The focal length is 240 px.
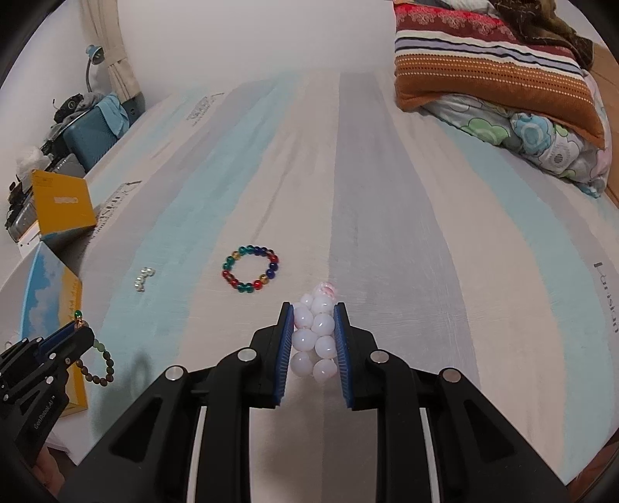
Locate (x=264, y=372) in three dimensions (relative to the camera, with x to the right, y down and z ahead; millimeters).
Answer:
(-17, 39, 70)

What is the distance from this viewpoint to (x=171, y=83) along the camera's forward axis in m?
0.82

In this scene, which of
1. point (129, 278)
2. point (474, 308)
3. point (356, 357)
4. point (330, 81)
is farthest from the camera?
point (330, 81)

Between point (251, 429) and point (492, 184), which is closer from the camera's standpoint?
point (251, 429)

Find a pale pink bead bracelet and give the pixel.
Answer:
[315,337]

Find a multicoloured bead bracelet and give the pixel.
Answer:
[250,269]

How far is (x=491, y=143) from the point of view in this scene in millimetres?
491

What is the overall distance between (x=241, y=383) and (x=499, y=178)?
54.6 centimetres

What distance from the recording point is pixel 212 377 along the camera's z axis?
0.218ft

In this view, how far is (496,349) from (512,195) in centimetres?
32.4

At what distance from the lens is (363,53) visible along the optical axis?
0.73 meters

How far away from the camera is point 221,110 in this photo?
2.272 ft

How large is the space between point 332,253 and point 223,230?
15.6cm

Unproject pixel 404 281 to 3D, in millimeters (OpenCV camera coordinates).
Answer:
(95, 31, 245)

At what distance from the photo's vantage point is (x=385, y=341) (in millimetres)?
206

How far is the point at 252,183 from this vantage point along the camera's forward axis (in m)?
0.39

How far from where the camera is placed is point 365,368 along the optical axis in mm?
72

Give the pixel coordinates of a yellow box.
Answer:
(62, 203)

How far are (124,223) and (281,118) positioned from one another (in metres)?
0.47

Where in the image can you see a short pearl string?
(144,279)

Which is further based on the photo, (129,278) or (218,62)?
(218,62)
